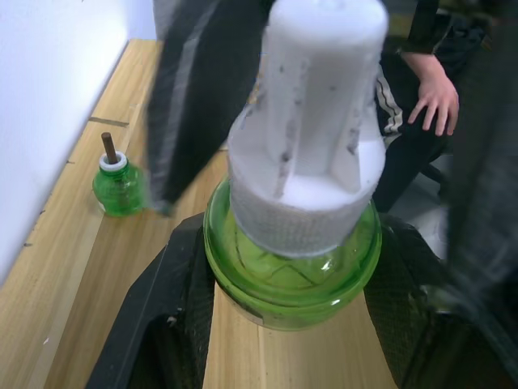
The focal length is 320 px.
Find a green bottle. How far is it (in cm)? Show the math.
Location: (283, 293)
Opposite edges: (206, 247), (370, 274)
Span in the image = sqrt((370 - 206)**2 + (274 - 247)**2) = 166 px
True span ~ 3.7 cm
Distance from the camera = focal length * true span / span in the image = 320 * 3.7 / 166 = 7.1 cm
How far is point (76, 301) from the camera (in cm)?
25.3
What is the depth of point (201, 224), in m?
0.076
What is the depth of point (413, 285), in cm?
6.1
